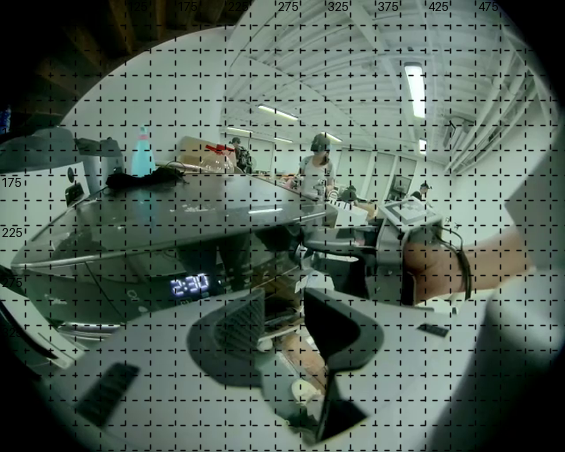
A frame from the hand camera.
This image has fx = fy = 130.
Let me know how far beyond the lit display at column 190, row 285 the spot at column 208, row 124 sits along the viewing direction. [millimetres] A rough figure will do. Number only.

962

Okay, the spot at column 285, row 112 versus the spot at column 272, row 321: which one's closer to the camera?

spot at column 272, row 321

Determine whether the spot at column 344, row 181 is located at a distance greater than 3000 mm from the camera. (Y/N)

Y

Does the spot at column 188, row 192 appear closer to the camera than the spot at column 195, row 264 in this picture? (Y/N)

N

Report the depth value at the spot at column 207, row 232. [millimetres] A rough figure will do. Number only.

119

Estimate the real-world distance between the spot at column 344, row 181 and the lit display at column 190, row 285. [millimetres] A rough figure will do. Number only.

5877

